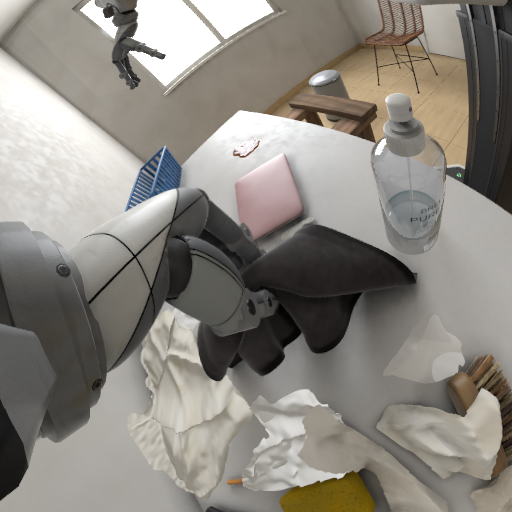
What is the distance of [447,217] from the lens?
7.88 inches

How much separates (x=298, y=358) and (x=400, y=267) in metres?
0.140

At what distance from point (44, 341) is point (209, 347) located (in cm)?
17.3

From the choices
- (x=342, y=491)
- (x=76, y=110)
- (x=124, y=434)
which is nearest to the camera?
(x=342, y=491)

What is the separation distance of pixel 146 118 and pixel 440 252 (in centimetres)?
222.7

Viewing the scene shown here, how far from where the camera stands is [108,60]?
116.8 cm

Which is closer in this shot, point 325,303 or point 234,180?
point 325,303

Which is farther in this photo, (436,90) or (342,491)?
(436,90)

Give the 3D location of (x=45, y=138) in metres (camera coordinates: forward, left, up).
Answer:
(0.585, 0.846, 0.472)

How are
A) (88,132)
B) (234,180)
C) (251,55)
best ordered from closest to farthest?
(234,180), (88,132), (251,55)

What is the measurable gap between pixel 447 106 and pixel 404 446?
6.455 ft

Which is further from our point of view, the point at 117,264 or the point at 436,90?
the point at 436,90

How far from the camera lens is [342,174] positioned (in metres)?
0.311

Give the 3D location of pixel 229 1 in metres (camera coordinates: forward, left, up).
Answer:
(1.262, 0.251, 2.408)

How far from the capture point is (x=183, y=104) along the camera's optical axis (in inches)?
68.65

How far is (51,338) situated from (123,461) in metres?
0.319

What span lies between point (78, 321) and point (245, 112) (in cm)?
72.1

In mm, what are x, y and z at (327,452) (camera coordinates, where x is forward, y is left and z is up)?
(152, -64, -177)

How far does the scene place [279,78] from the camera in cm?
195.5

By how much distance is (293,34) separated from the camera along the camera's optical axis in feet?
5.450

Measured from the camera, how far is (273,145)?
44.0 centimetres

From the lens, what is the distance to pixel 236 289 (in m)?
0.102

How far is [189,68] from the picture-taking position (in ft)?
5.156
